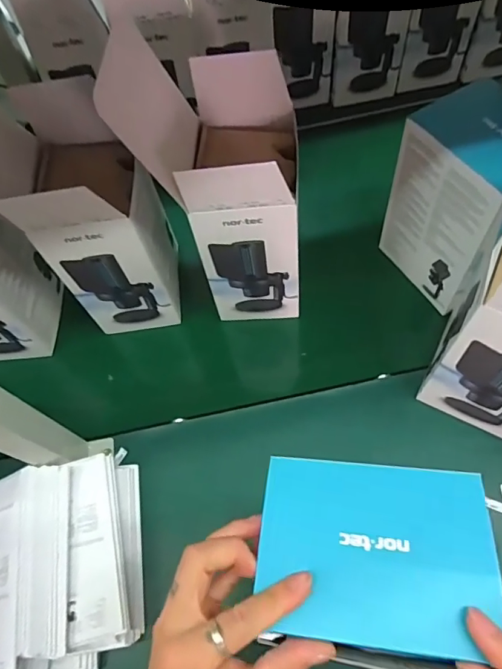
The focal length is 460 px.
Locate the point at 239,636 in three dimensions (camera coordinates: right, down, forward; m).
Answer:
(-0.006, 0.172, 0.261)

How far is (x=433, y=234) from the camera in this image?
1.859ft

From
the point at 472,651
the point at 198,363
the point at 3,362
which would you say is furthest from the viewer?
the point at 198,363

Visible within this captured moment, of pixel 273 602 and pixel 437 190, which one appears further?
pixel 437 190

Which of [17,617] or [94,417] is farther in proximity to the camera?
[94,417]

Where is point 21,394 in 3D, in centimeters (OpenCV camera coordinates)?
(-37.5, 9.8, 74.8)

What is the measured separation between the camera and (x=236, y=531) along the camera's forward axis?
1.029ft

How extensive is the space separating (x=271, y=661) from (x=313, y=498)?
97mm

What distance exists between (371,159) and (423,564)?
0.682m

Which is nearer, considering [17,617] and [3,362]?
[17,617]

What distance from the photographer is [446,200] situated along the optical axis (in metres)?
0.515

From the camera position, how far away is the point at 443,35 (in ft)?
2.504

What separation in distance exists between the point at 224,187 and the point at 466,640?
0.390 metres

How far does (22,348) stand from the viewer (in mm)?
655

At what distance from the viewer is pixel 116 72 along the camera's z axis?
0.395 m

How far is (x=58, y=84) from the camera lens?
514 mm

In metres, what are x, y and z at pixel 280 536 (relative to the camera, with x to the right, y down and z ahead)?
(0.020, 0.133, 0.303)

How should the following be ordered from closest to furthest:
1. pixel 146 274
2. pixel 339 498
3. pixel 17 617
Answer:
pixel 339 498
pixel 17 617
pixel 146 274

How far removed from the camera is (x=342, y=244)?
847 millimetres

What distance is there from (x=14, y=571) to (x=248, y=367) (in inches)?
18.29

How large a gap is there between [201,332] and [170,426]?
211 millimetres

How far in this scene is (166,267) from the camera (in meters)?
0.626

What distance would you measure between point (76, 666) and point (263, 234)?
0.496 m
